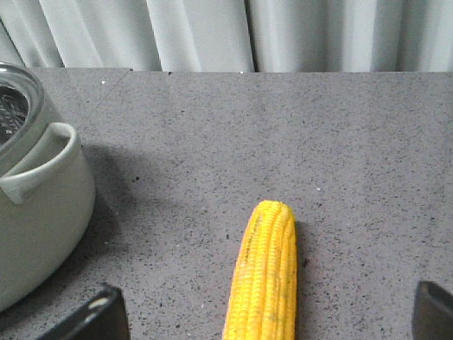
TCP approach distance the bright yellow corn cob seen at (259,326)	5.2 in
